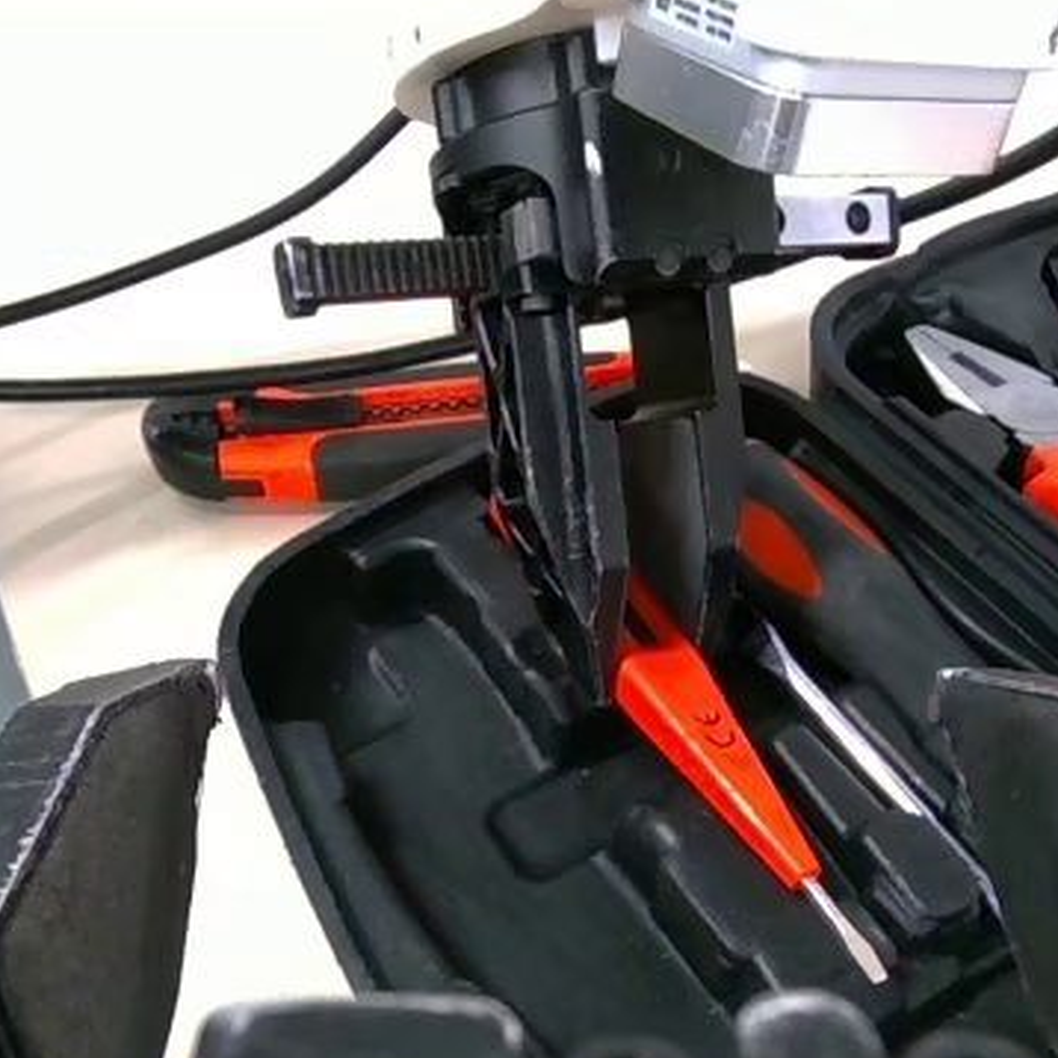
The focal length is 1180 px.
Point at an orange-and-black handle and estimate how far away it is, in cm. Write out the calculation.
Location: (820, 568)
Opposite edges: (791, 637), (880, 538)
Span in pixels = √((880 - 791)² + (637 - 538)²) = 133 px
Real span ≈ 2.6 cm
Distance from the camera = focal length · real span / span in pixels = 1180 · 2.6 / 133 = 23.1 cm
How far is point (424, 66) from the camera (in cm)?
18.2
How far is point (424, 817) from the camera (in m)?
0.223
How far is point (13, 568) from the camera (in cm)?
28.0
